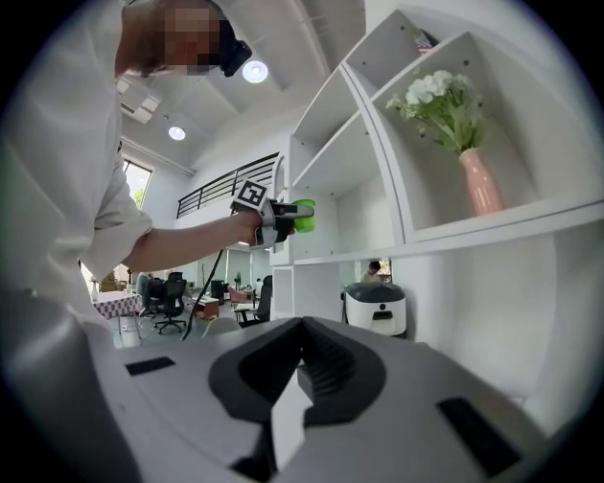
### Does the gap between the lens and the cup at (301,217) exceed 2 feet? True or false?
false

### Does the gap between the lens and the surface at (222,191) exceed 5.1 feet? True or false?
true

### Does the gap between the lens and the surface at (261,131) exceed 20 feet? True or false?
false

